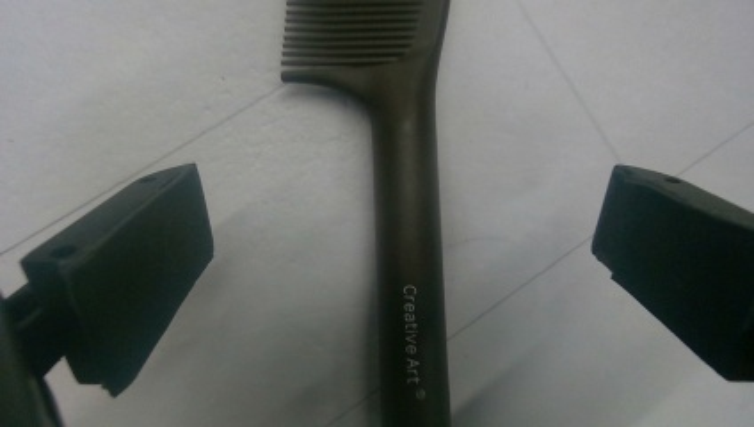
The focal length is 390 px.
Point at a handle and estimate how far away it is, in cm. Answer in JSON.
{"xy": [406, 191], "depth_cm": 10.5}
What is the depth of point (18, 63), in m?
0.111
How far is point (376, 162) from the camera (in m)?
0.110
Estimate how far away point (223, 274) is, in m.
0.114
